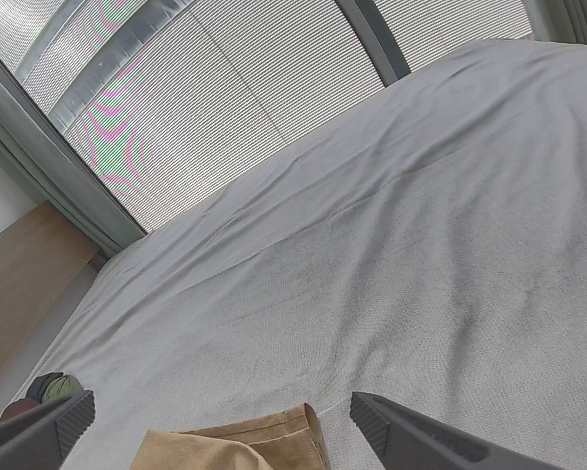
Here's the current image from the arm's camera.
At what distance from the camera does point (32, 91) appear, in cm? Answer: Point (32, 91) sits about 93.2 centimeters away.
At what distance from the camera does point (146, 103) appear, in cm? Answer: Point (146, 103) sits about 106.0 centimeters away.
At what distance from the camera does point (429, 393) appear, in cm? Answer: Point (429, 393) sits about 19.6 centimeters away.
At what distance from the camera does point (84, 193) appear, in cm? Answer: Point (84, 193) sits about 106.8 centimeters away.
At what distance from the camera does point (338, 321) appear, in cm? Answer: Point (338, 321) sits about 30.1 centimeters away.
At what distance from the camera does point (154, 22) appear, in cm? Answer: Point (154, 22) sits about 91.1 centimeters away.
